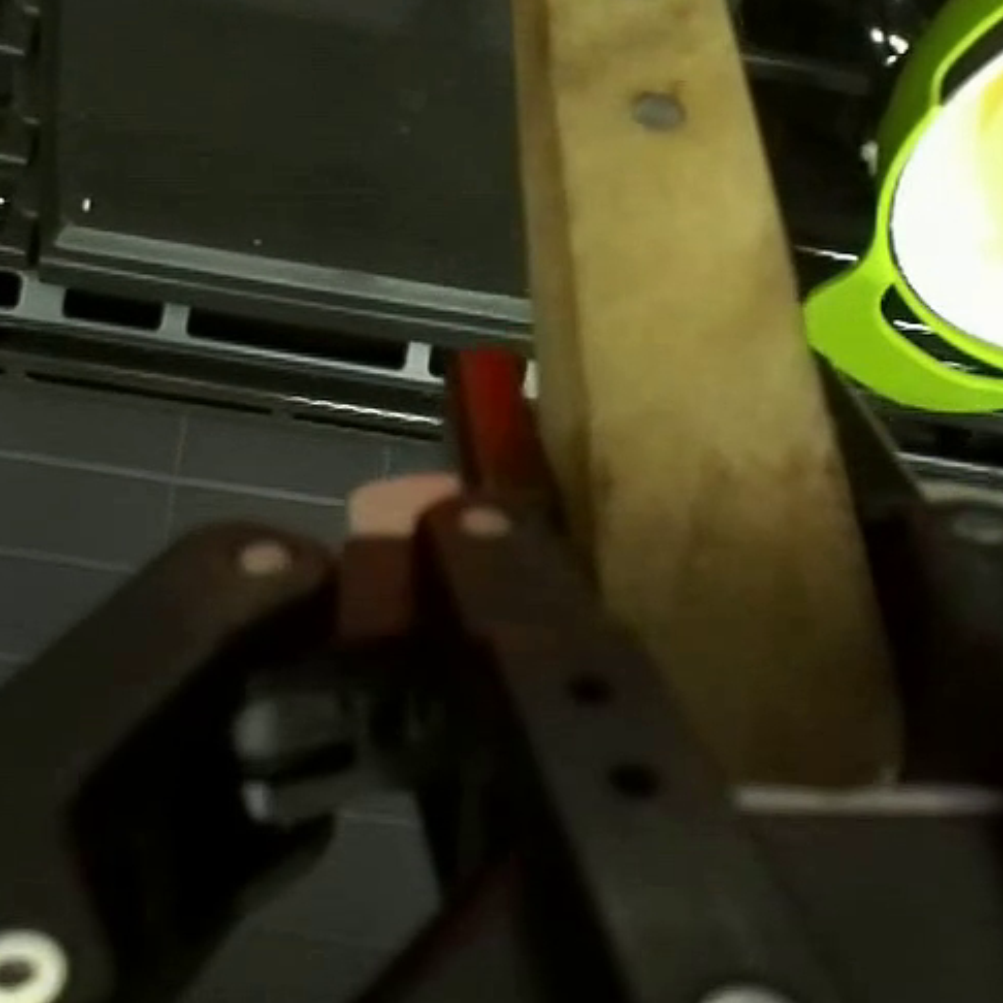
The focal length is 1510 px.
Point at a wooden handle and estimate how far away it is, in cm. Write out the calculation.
Location: (684, 405)
Edges: (538, 363), (797, 299)
Apparent span = √((797 − 538)² + (363 − 299)²) = 267 px
Real span ≈ 2.8 cm
Distance from the camera = focal length × real span / apparent span = 1510 × 2.8 / 267 = 15.8 cm
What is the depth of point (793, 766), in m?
0.127
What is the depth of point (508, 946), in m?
0.084
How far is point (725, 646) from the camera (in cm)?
13.3
